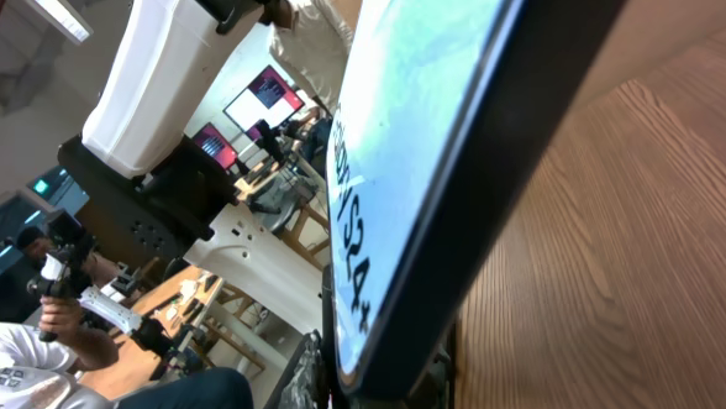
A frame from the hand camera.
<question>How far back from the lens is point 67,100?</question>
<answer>398.1 cm</answer>
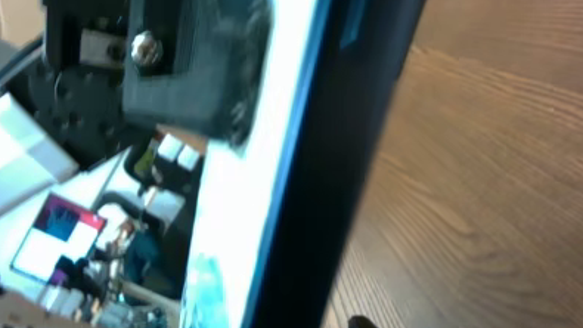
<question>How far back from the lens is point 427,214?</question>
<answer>56.3 cm</answer>
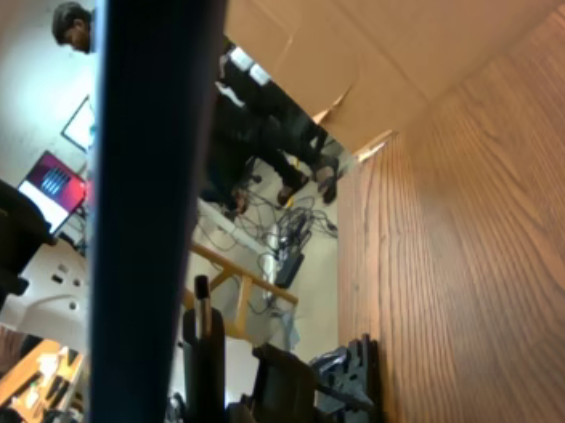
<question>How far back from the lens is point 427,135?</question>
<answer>82.2 cm</answer>
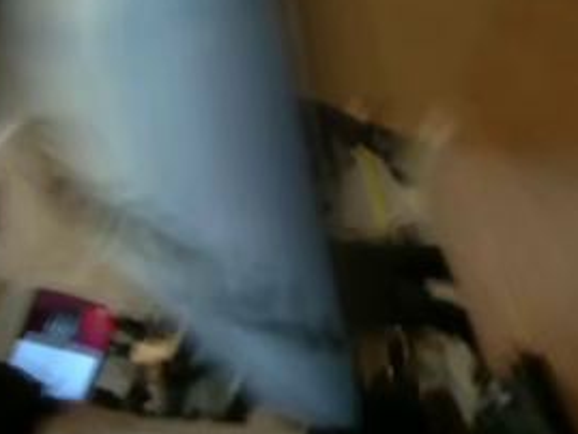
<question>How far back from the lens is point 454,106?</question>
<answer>91.4 cm</answer>
